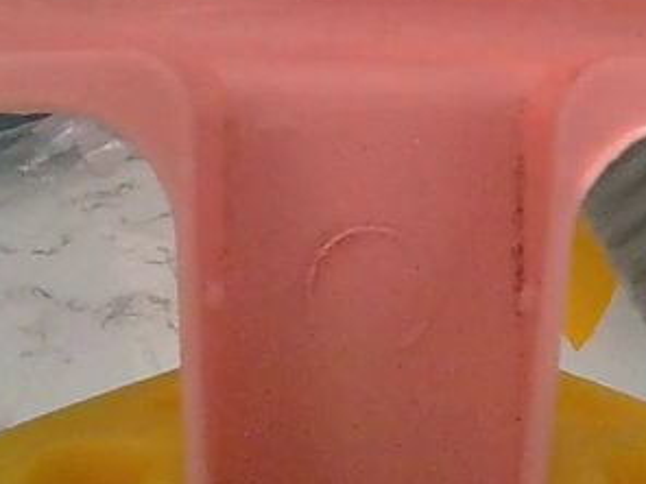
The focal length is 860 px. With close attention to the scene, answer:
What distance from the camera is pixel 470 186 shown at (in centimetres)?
5.5

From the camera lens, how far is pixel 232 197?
56 mm

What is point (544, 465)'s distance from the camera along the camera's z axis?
60mm

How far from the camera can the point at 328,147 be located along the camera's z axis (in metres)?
0.06

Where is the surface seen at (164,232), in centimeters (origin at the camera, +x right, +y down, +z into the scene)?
(-5.2, -0.4, 28.8)

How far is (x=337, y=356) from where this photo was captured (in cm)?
5.9

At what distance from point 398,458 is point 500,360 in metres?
0.01

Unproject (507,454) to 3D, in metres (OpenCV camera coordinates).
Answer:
(0.013, 0.014, 0.060)

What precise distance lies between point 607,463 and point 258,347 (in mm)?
30

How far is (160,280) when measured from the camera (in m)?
0.29

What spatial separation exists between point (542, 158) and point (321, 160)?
14 millimetres

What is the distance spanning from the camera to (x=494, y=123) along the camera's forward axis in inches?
2.13

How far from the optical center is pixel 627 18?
83 millimetres

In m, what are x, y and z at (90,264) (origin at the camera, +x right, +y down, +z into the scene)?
(-0.077, 0.007, 0.291)

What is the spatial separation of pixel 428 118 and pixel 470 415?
20 mm

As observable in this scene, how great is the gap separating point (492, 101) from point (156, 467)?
39mm

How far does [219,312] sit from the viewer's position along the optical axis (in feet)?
0.19
